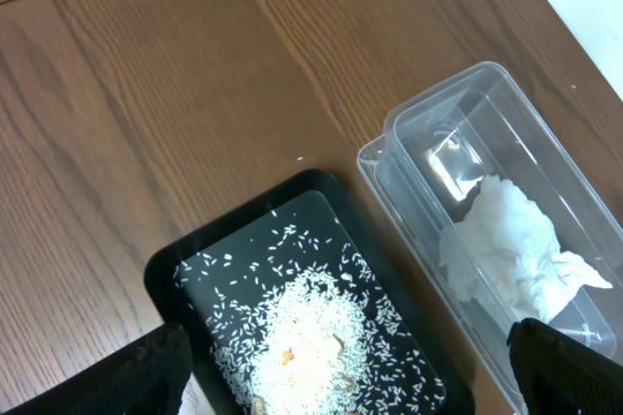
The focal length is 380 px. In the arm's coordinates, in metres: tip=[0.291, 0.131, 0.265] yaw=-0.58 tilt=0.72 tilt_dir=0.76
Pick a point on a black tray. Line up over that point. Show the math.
Black tray: pixel (172, 295)
Going straight down, the gripper lands at: (290, 309)
Offset right in the picture ≈ -0.109 m
Offset up in the picture ≈ 0.011 m
Picture right, in the arm's axes = (cos(yaw), sin(yaw)) = (cos(-0.58), sin(-0.58)) = (0.836, -0.548)
Picture up, in the arm's axes = (-sin(yaw), cos(yaw)) = (0.548, 0.836)
Move = offset right * picture right + offset up * picture up = -0.109 * (0.836, -0.548) + 0.011 * (0.548, 0.836) = (-0.085, 0.069) m
Target = tip + move = (0.291, 0.131) + (-0.085, 0.069) = (0.206, 0.200) m
Length of the move = sqrt((-0.085)^2 + 0.069^2) = 0.109 m
Lined up to begin with (within 0.02 m)? 0.109 >= 0.02, so no
